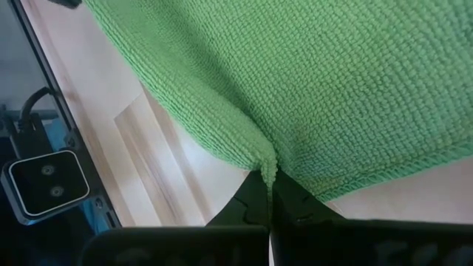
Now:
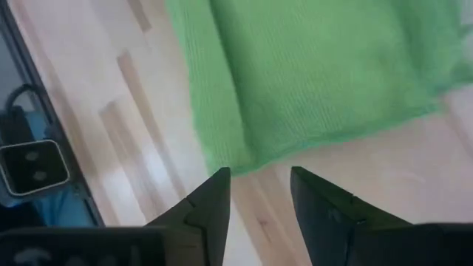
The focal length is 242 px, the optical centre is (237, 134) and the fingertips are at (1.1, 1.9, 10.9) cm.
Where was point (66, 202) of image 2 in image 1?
[95, 214]
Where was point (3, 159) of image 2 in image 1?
[15, 178]
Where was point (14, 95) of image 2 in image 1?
[33, 100]
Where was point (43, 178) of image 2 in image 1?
[61, 194]
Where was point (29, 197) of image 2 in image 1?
[48, 216]
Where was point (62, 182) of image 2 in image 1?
[81, 197]
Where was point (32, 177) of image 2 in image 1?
[49, 194]
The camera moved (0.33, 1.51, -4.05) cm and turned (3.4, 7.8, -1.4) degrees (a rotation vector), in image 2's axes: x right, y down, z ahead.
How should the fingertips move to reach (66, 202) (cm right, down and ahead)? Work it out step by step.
Match in image 1: (95, 214)
Lens distortion: small
Without the rotation = (95, 214) rotated by (-3.4, -7.8, 1.4) degrees = (40, 235)
Shift in y = 235 - 202 = 33 px
Pixels from centre = 235 - 134 = 101 px
Depth = (focal length * move down - pixels from centre * move ahead) / shift = (242 * 1.51 - 101 * (-4.05)) / 33 = (365.42 - (-409.05)) / 33 = 774.47 / 33 = 23.5 cm
Right of the camera: about -16.9 cm
Down from the camera: about 6.8 cm
Offset = (right, down, depth) - fingertips = (-16.9, 6.8, 23.5) - (1.1, 1.9, 10.9) = (-18.0, 4.9, 12.6) cm
Would the fingertips close on that exact spot? no
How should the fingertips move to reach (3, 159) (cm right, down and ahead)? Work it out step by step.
Match in image 1: (15, 178)
Lens distortion: small
Without the rotation = (15, 178) rotated by (-3.4, -7.8, 1.4) degrees = (-60, 194)
Shift in x = -60 - 3 = -63 px
Pixels from centre = -60 - 237 = -297 px
Depth = (focal length * move right - pixels from centre * move ahead) / shift = (242 * 0.33 - (-297) * (-4.05)) / (-63) = (79.86 - 1202.85) / (-63) = -1122.99 / (-63) = 17.8 cm
Right of the camera: about -17.5 cm
Down from the camera: about 1.9 cm
Offset = (right, down, depth) - fingertips = (-17.5, 1.9, 17.8) - (1.1, 1.9, 10.9) = (-18.6, 0.0, 6.9) cm
Would the fingertips close on that exact spot? no
